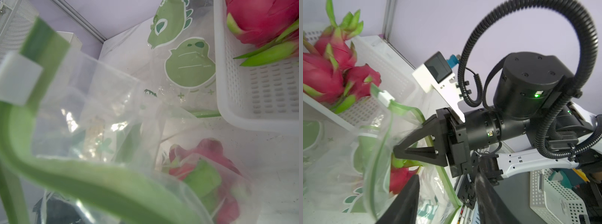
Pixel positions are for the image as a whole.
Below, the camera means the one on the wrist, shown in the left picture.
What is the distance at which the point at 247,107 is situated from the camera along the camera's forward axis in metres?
0.259

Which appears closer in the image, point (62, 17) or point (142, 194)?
point (142, 194)

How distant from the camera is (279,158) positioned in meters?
0.225

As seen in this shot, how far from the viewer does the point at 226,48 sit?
232 mm

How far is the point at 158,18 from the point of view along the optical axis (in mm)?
327

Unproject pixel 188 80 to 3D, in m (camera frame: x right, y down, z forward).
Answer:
(0.081, -0.062, 0.273)

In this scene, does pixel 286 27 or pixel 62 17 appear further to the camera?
pixel 62 17

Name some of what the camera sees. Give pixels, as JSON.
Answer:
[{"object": "white slider", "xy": [14, 81]}]

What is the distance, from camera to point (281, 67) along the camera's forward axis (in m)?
0.250

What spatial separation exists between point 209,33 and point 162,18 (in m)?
0.122

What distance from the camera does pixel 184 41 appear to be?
0.922 ft

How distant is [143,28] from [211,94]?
0.448 metres

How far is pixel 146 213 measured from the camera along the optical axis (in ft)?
0.227

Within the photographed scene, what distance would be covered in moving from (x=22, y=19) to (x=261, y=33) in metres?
0.666

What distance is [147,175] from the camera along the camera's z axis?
10.3cm

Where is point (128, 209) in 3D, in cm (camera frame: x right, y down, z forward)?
(-1.1, 4.5, 6.4)

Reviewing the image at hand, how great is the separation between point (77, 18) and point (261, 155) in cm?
89.7

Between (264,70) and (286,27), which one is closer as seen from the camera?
(286,27)
